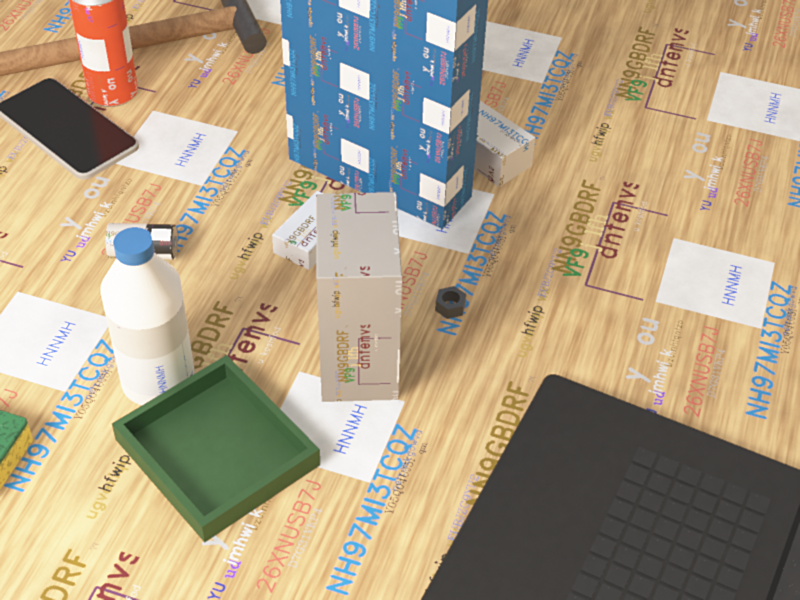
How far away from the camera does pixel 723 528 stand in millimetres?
1008

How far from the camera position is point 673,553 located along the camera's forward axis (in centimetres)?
99.2

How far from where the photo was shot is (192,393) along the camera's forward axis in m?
1.09

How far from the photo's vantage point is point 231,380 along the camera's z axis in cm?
110.6

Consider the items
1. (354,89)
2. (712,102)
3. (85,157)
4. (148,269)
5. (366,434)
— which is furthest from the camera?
(712,102)

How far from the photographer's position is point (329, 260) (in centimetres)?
99.9

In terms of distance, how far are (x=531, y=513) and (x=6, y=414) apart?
1.412ft

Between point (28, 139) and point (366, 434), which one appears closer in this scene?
point (366, 434)

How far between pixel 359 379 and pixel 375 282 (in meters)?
0.12

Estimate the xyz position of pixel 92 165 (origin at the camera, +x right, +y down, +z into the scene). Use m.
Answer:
(-0.306, -0.134, 1.285)

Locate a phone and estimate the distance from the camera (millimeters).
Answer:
(67, 128), 1322 millimeters

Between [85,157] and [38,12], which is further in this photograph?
[38,12]

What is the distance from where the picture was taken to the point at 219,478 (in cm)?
104.2

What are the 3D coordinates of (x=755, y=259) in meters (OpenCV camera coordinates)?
(0.338, -0.038, 1.227)

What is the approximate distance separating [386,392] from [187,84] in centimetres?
47.9

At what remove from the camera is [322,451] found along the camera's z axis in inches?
41.96

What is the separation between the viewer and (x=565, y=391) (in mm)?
1098

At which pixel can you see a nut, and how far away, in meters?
(450,308), 1.158 meters

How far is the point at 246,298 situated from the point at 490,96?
0.38 meters
